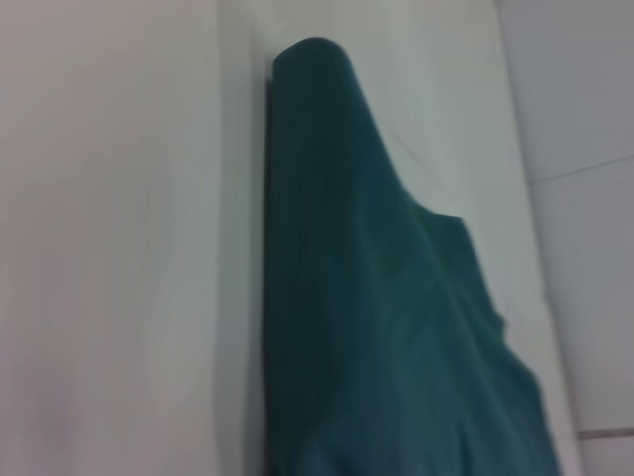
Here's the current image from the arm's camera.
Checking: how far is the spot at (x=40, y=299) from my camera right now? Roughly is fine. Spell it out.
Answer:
Eighteen centimetres
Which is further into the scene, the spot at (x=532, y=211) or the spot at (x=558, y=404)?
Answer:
The spot at (x=532, y=211)
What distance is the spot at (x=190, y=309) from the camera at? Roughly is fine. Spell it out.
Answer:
Twenty-three centimetres
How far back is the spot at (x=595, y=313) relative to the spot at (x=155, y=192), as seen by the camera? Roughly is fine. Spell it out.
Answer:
Sixty centimetres
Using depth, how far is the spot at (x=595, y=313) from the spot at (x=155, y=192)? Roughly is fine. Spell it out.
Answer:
Seventy-six centimetres
